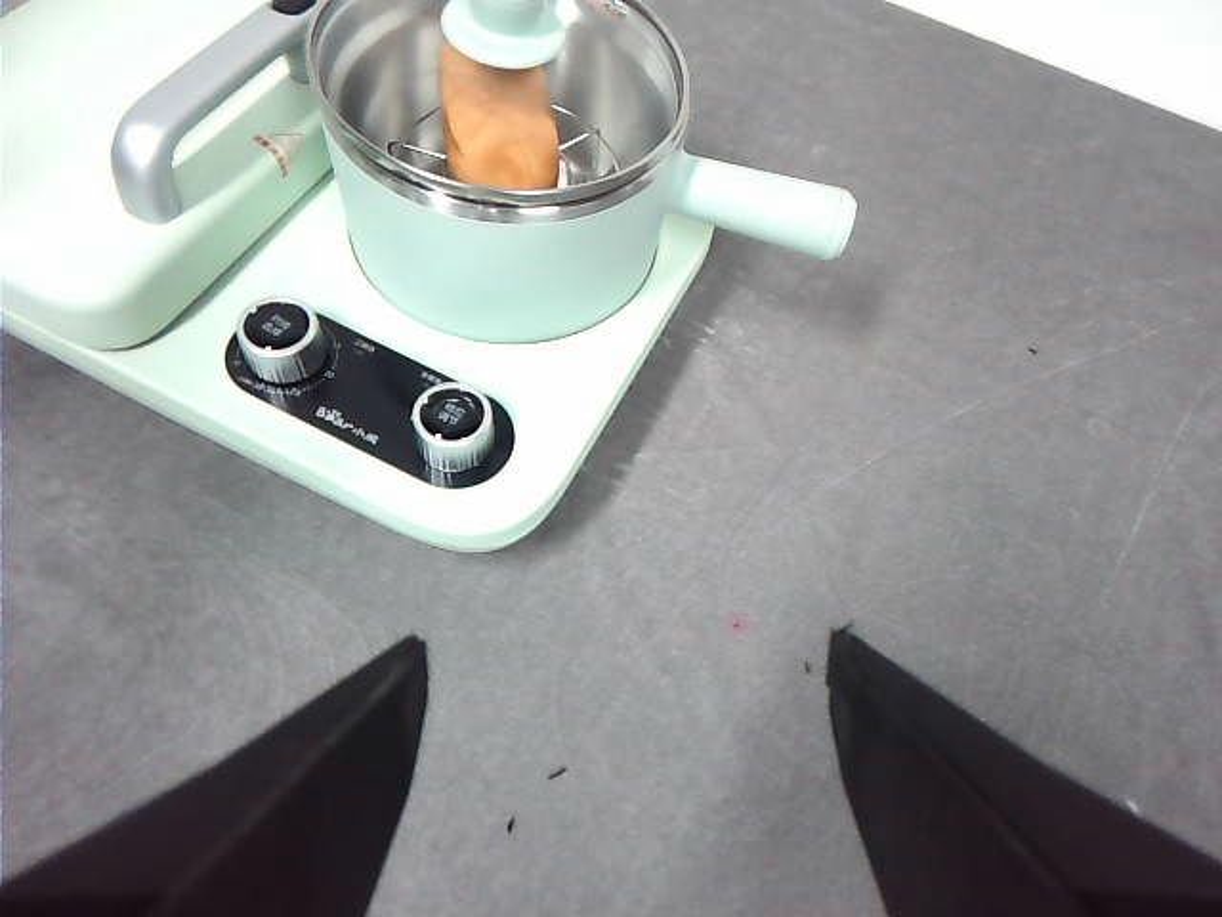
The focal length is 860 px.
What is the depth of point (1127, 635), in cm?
42.9
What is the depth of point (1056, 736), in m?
0.399
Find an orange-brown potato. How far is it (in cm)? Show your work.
Position in the image: (503, 142)
Edge pixels: (443, 114), (552, 114)
Apparent size = 552 - 443 = 109 px
Actual size ~ 4.6 cm
Distance = focal length * actual size / apparent size = 860 * 4.6 / 109 = 36.3 cm
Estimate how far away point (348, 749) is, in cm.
9.4
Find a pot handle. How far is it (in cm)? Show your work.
Position in the image: (799, 214)
Edge pixels: (676, 188), (851, 228)
Apparent size = sqrt((851 - 676)**2 + (228 - 188)**2) = 180 px
Actual size ~ 7.9 cm
Distance = focal length * actual size / apparent size = 860 * 7.9 / 180 = 37.7 cm
